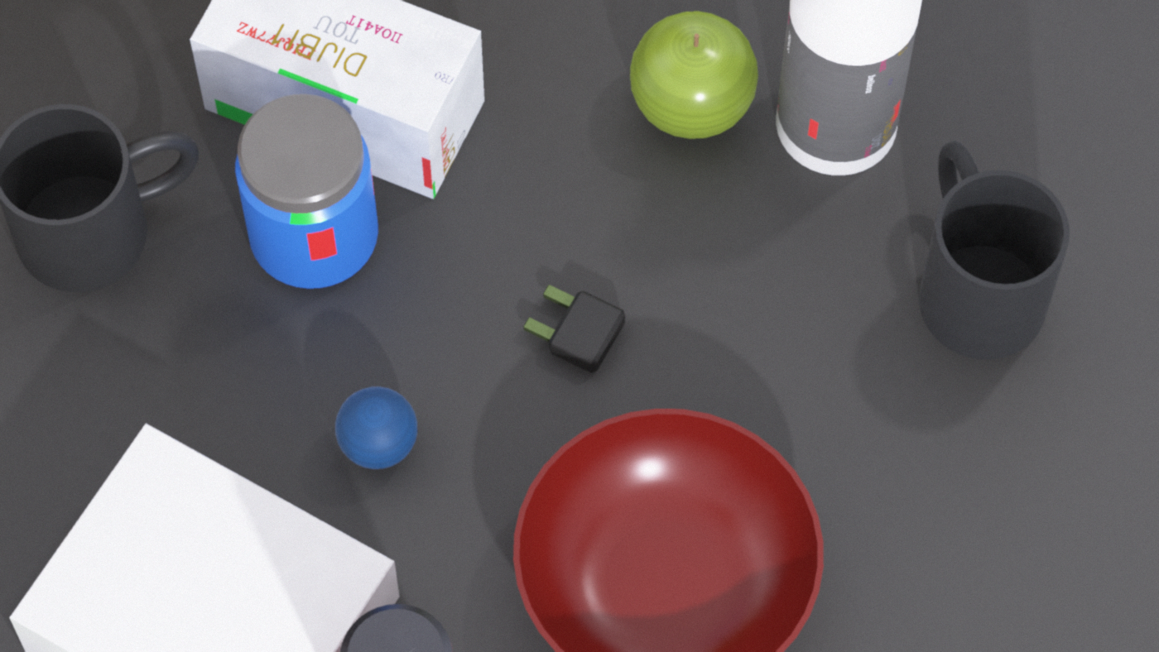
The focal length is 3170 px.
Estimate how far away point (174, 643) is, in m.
1.57
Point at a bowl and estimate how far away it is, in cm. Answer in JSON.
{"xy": [668, 539], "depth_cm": 164.2}
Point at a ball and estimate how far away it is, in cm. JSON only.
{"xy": [376, 428], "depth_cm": 162.8}
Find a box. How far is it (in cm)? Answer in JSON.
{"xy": [354, 66], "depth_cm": 167.7}
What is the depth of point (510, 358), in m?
1.69
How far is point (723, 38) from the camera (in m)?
1.70
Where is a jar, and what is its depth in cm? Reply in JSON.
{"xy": [306, 191], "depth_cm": 161.9}
